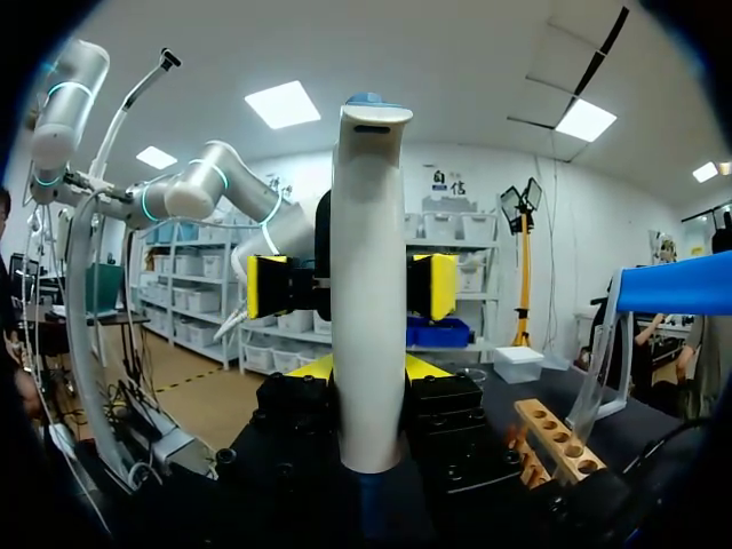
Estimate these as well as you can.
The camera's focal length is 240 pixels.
Who's farther from the camera here, the spot at 193,192 or the spot at 472,140?
the spot at 472,140
Who's closer to the camera, the spot at 426,120 or the spot at 204,201?
the spot at 204,201
Where along the depth axis is the spot at 169,257, counting from the camera?
roughly 2.51 m
Does the spot at 203,353 fall at a range of less than 4.3 m from the camera? (Y/N)
Y
What's the range from the camera to the spot at 413,136?
roughly 2.38 m
